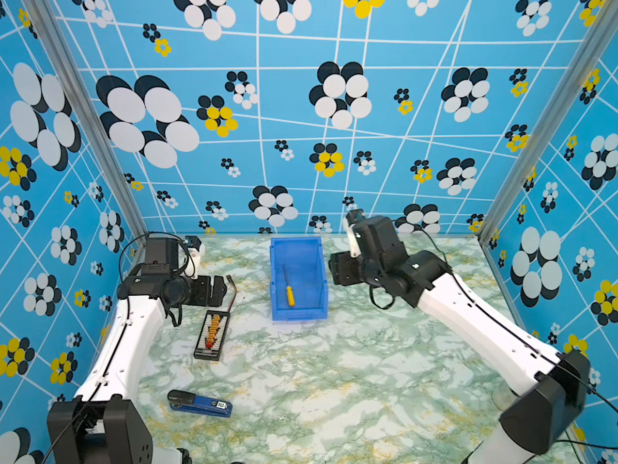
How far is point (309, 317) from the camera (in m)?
0.977
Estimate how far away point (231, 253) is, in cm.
117.8
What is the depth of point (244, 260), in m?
1.160
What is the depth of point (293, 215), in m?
1.213
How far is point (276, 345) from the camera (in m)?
0.968
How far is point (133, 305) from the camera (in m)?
0.544
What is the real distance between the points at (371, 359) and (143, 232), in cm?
85.9
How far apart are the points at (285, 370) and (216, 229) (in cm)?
57.8
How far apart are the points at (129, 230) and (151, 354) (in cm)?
47.1
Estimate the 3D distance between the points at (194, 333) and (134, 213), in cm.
46.6
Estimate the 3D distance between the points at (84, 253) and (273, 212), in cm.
57.1
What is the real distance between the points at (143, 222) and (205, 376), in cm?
60.2
